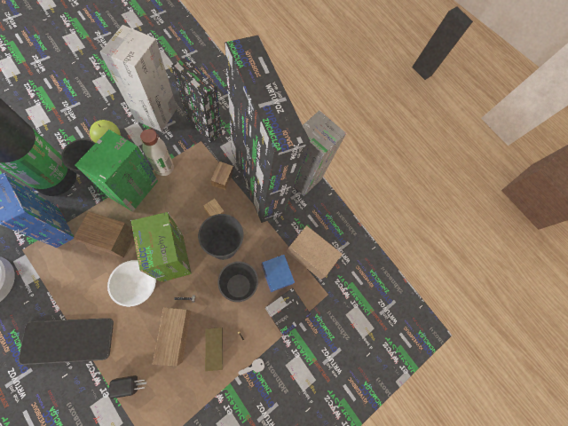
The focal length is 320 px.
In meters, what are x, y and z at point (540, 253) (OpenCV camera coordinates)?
(1.471, 0.232, 1.859)

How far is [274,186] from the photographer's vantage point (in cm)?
56.3

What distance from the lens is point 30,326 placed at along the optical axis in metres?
0.616

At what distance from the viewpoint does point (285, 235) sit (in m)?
0.744

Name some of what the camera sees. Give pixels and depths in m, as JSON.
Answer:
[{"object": "block", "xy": [222, 176], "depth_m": 0.741}, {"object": "phone", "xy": [66, 341], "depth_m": 0.615}, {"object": "key", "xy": [255, 366], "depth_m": 0.645}]

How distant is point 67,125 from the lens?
0.768m

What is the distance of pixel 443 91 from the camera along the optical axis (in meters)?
2.169

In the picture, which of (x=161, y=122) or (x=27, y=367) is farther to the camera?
(x=161, y=122)

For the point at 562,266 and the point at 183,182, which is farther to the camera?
the point at 562,266

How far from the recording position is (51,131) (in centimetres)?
75.8

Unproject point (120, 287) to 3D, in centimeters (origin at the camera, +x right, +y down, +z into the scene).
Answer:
(-33.3, 15.2, 65.8)

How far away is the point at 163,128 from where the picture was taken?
2.604 ft

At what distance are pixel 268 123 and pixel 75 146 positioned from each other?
46.1 cm

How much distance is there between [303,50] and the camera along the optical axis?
7.023ft

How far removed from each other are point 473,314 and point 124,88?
72.83 inches

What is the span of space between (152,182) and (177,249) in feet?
0.770

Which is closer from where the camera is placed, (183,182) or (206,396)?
(206,396)

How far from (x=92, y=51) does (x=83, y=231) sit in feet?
1.699
